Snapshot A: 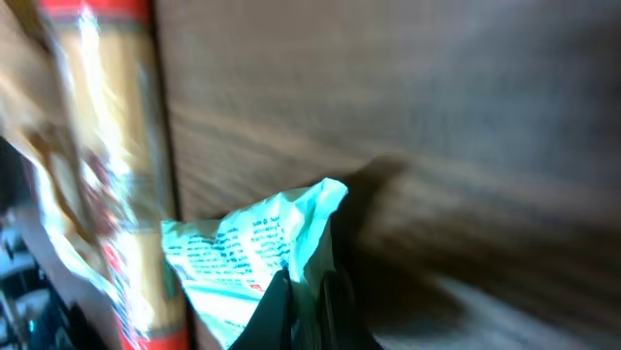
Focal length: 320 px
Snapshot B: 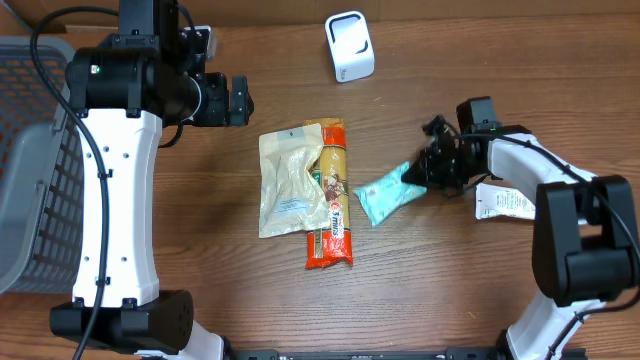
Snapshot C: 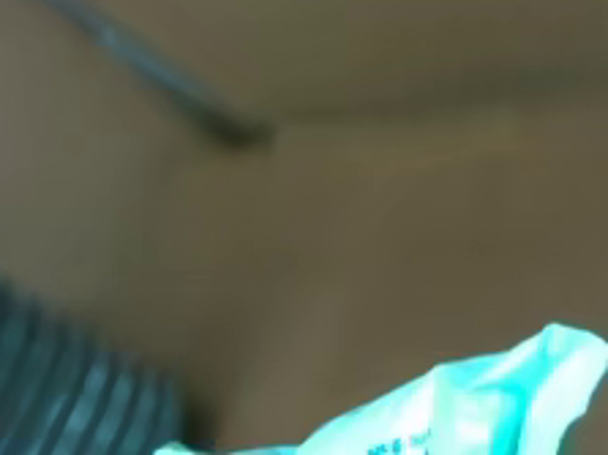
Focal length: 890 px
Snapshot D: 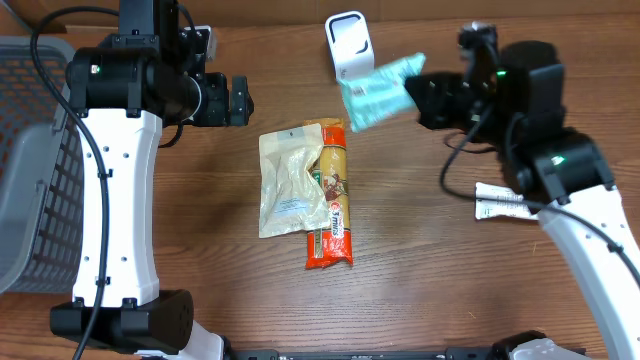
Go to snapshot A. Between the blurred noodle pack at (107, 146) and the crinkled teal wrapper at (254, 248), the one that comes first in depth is the crinkled teal wrapper.
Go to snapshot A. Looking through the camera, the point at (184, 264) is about 13.6 centimetres away.
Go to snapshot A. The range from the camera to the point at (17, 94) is 16.8 centimetres.
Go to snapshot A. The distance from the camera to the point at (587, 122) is 6.6 centimetres.
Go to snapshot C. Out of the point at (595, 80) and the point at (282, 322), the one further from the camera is the point at (282, 322).
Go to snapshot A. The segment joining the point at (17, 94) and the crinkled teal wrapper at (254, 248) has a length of 16.7 centimetres.
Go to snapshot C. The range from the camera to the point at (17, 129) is 105.0 centimetres.
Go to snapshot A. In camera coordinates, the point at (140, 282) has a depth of 18.5 centimetres.
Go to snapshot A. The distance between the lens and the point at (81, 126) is 16.4 centimetres.
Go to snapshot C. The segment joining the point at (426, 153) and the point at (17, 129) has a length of 49.4 centimetres.
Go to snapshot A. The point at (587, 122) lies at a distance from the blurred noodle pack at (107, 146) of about 18.9 centimetres.
